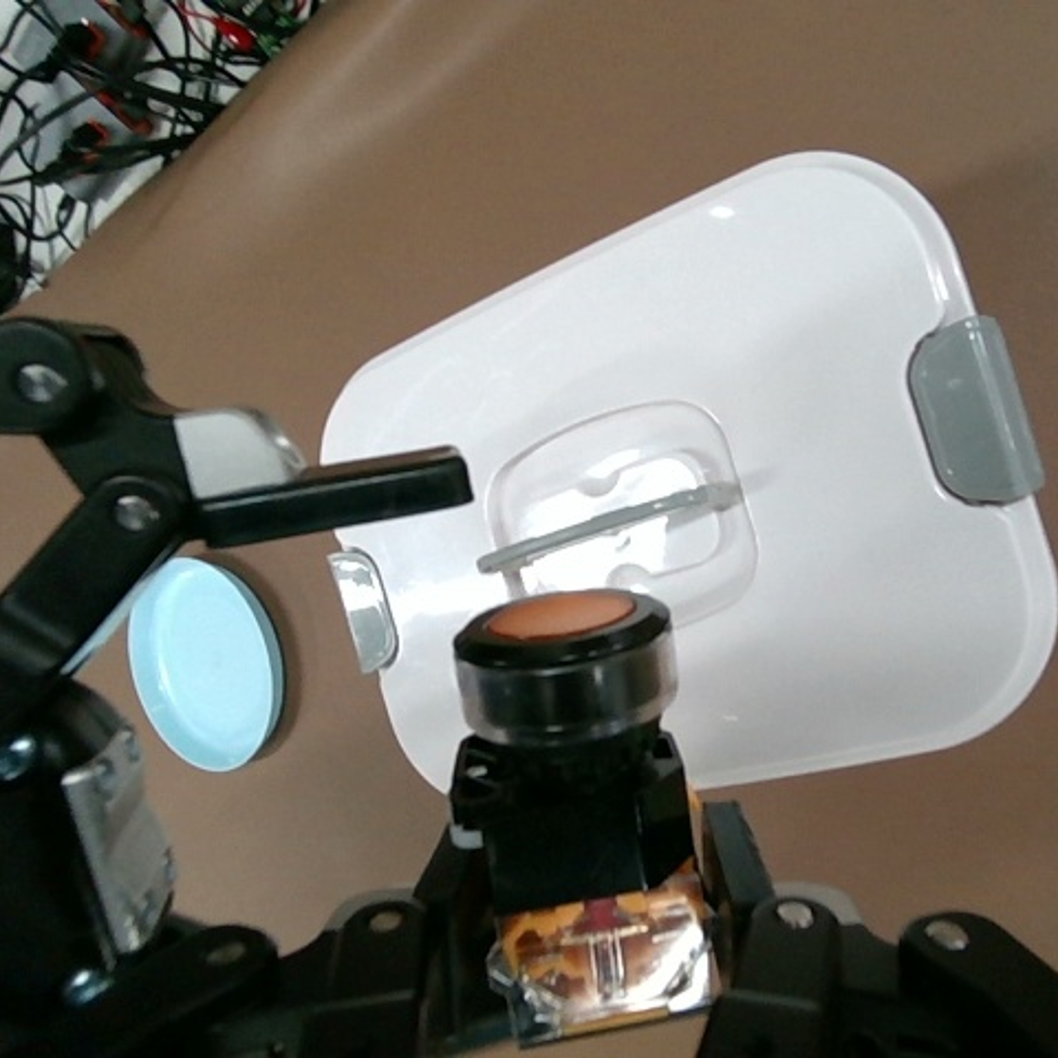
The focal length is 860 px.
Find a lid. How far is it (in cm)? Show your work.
Position in the image: (684, 413)
Endpoints: (639, 226), (737, 781)
Size in the image = sqrt((737 - 639)^2 + (781 - 226)^2) = 564 px
True size ≈ 23.7 cm
Distance from the camera = focal length * true size / size in the image = 860 * 23.7 / 564 = 36.1 cm
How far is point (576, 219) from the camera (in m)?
0.538
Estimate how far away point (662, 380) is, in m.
0.355
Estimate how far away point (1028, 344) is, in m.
0.436
